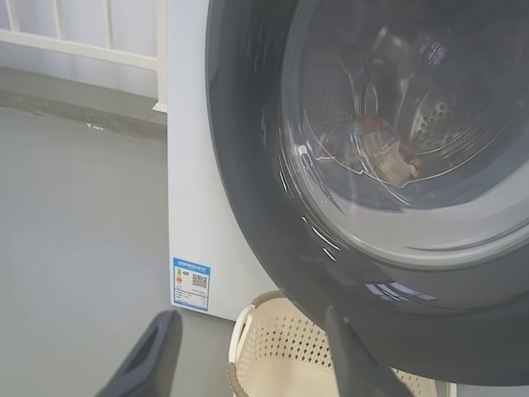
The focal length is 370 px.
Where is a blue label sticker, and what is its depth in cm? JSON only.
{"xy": [189, 272], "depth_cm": 60.1}
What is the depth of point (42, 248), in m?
0.75
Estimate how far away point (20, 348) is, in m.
0.56
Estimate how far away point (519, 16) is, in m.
0.36
